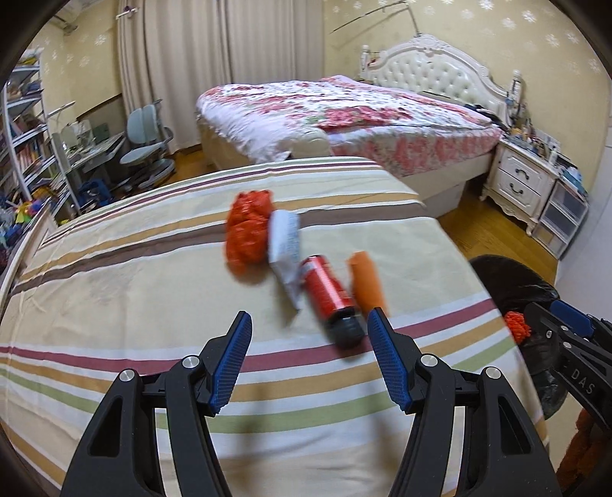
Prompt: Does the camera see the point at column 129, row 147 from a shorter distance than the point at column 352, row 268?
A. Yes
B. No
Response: B. No

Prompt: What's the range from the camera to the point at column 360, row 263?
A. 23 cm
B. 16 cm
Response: B. 16 cm

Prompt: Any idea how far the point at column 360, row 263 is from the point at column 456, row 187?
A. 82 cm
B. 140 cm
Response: B. 140 cm

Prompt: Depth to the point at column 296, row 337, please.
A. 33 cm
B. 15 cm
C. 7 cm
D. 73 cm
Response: B. 15 cm

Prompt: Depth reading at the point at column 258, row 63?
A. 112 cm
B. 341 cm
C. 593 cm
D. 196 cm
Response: D. 196 cm

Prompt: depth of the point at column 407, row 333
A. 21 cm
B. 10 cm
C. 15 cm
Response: C. 15 cm

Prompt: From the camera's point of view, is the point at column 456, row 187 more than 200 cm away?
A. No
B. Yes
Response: A. No

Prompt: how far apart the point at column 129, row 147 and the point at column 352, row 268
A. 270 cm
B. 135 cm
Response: A. 270 cm

